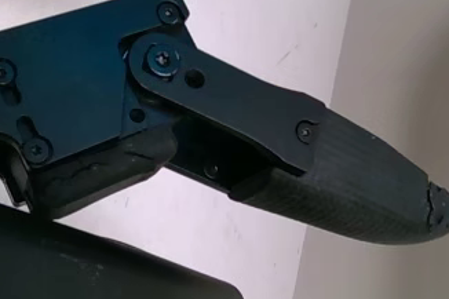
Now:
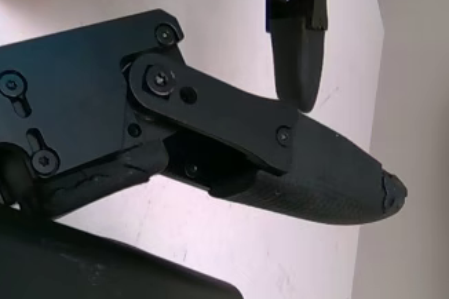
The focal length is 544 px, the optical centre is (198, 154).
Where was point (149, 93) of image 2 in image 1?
moved
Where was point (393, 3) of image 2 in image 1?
out of view
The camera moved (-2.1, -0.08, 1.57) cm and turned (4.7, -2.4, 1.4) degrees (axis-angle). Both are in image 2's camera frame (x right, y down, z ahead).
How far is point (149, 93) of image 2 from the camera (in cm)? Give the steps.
Same point in image 1: it moved, so can't triangulate
Depth by eye ~ 8.9 cm
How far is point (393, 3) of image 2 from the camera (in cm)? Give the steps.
Same point in image 1: out of view, so can't triangulate
Depth by eye ~ 143.1 cm
